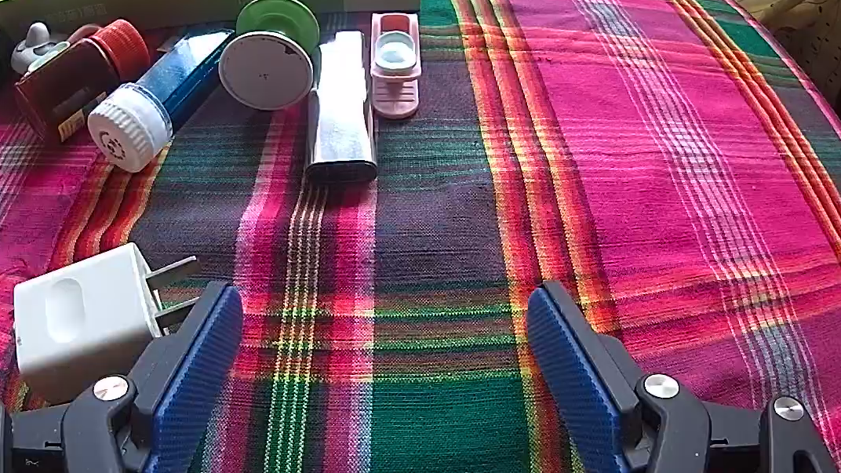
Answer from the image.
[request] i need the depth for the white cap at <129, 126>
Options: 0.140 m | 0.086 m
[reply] 0.140 m
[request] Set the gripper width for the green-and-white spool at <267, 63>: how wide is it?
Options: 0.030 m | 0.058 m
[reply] 0.030 m
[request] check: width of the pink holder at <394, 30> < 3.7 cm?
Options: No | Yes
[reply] Yes
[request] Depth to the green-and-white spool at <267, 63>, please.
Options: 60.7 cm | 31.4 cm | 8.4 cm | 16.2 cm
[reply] 16.2 cm
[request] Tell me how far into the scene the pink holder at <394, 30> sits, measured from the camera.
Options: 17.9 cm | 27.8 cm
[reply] 17.9 cm
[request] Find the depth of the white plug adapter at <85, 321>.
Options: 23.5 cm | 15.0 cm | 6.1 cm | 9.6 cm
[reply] 9.6 cm
